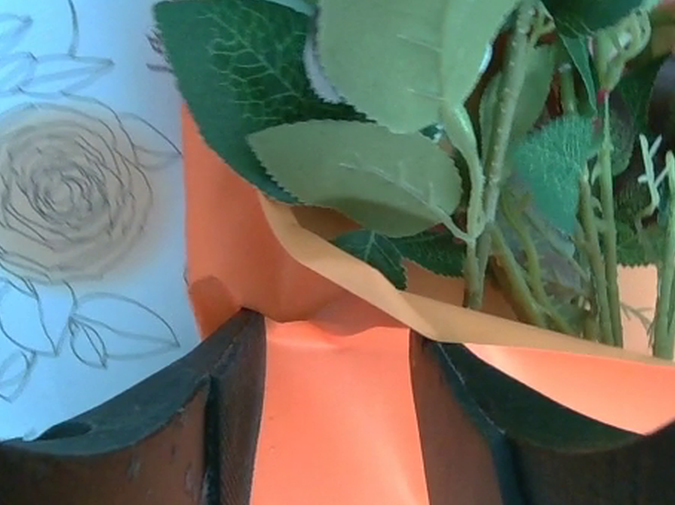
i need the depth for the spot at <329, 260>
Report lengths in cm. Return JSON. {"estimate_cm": 11.9}
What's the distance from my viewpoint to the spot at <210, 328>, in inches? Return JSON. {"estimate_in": 5.6}
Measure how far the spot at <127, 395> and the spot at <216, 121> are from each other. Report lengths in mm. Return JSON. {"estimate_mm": 48}
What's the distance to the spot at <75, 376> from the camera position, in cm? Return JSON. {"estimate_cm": 12.8}
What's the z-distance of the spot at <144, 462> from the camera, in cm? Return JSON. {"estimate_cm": 6.4}
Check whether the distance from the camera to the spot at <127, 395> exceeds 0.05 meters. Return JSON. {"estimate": true}
